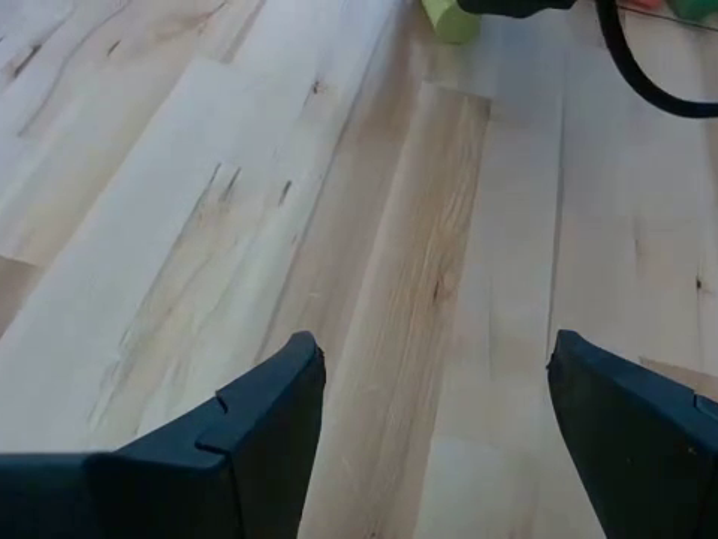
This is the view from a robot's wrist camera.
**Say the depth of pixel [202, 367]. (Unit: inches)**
about 7.8 in

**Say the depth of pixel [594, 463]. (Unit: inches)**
about 3.2 in

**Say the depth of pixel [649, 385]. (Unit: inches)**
about 2.9 in

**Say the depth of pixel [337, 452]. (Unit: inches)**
about 7.3 in

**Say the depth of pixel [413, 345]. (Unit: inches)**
about 8.2 in

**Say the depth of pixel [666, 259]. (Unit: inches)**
about 9.4 in

